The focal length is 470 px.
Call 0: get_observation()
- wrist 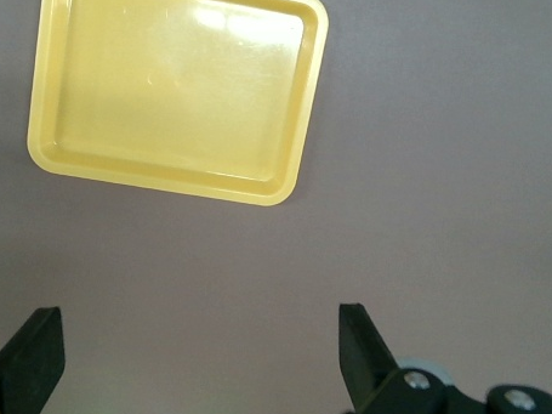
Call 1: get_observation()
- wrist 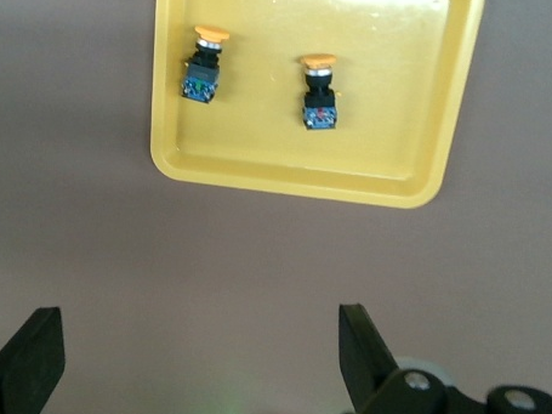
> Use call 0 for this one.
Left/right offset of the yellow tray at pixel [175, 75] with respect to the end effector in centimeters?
left: 5.6
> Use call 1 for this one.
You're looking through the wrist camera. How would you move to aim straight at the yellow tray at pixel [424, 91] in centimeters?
right: 22.9, up: 7.4
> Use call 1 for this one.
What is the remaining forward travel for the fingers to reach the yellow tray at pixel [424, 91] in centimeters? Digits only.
36.9
